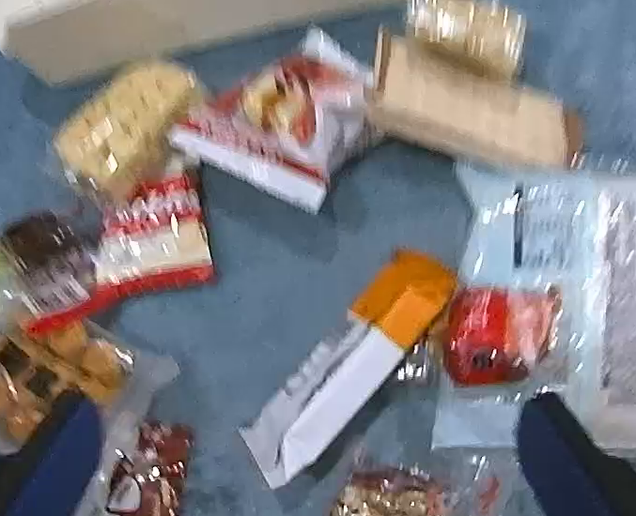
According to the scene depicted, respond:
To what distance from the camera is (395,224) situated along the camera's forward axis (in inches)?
12.07

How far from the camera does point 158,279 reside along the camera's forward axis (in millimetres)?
304

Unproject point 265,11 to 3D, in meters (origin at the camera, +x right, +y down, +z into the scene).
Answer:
(-0.033, -0.155, 0.337)

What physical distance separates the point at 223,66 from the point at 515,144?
191mm

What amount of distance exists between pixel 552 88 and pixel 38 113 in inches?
13.63

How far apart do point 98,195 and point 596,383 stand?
0.893ft

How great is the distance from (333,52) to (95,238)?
0.180 m

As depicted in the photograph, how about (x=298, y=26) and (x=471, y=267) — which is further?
(x=298, y=26)

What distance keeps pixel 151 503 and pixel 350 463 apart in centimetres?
10.4

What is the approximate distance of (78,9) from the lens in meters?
0.295

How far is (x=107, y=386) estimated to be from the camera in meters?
0.267

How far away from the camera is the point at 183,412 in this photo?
0.291m

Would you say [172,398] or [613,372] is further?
[172,398]

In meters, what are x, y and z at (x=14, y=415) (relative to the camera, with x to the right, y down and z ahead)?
(-0.149, 0.079, 0.248)

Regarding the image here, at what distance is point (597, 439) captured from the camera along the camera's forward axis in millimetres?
234

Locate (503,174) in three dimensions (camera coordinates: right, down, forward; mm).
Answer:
(94, -42, 279)

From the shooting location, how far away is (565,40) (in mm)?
328

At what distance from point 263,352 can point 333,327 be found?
1.57 inches

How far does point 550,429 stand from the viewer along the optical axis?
9.5 cm

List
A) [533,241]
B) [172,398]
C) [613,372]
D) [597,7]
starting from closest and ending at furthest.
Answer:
1. [613,372]
2. [533,241]
3. [172,398]
4. [597,7]

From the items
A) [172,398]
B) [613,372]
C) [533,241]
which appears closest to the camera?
[613,372]

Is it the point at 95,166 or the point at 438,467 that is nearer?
the point at 438,467

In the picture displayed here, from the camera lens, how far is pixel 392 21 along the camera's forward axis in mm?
348
